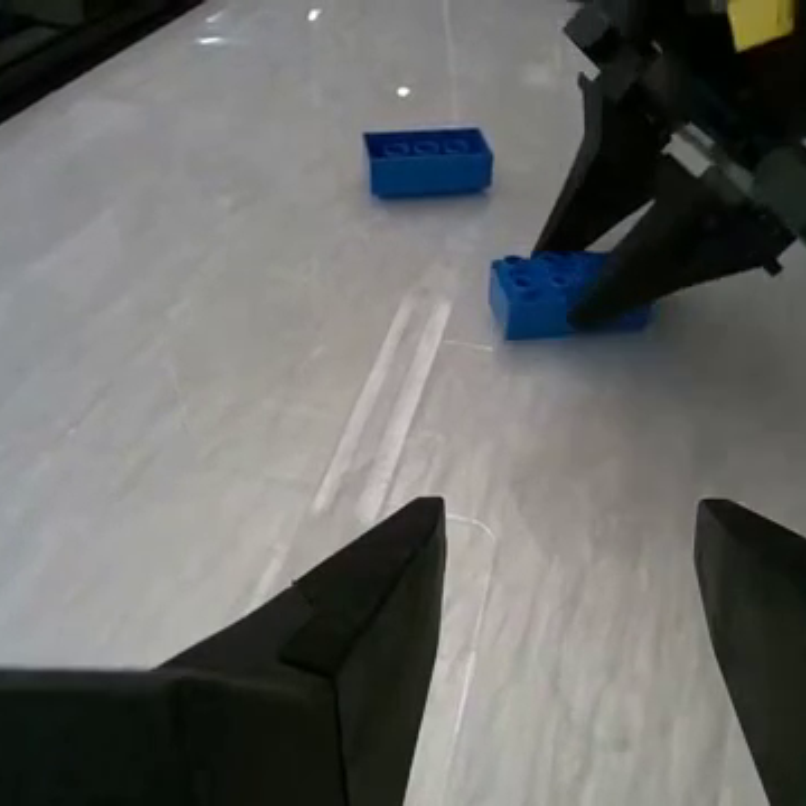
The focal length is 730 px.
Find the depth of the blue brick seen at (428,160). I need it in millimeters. 370 millimeters
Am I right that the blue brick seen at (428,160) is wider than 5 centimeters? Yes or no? no
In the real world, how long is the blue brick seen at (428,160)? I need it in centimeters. 6.3 centimeters
